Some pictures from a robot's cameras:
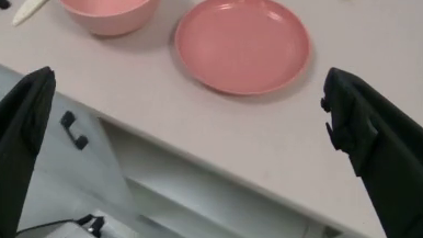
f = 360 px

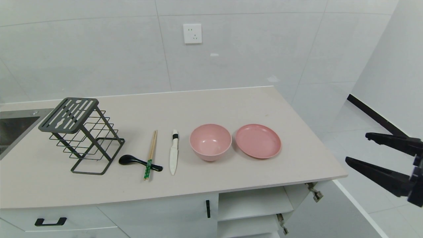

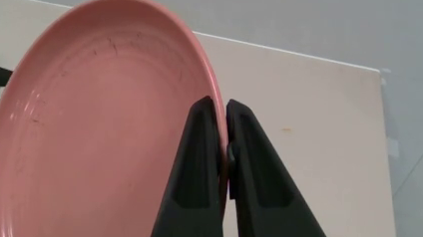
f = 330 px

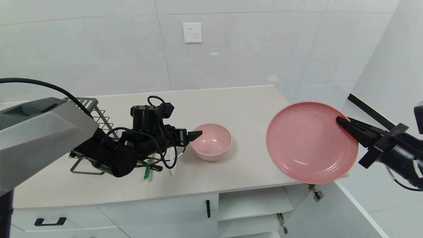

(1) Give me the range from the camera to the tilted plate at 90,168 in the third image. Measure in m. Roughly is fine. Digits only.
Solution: 0.17
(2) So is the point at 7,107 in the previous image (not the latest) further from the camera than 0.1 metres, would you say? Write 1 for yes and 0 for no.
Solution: 1
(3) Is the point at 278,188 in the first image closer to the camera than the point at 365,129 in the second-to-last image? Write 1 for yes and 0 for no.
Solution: 1
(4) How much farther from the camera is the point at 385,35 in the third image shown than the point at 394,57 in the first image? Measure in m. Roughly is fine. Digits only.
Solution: 0.17
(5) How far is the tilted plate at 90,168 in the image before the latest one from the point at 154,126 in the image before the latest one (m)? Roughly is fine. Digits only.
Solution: 0.05
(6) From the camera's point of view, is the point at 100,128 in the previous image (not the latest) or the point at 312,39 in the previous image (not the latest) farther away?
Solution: point at 312,39 in the previous image (not the latest)
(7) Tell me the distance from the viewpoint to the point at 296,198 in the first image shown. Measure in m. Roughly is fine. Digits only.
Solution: 0.38
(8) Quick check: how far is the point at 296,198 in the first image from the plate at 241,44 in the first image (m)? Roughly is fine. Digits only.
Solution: 0.21
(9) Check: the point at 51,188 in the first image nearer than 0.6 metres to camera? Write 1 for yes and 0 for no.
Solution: 0
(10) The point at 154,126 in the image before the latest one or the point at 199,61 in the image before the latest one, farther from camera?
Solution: point at 154,126 in the image before the latest one
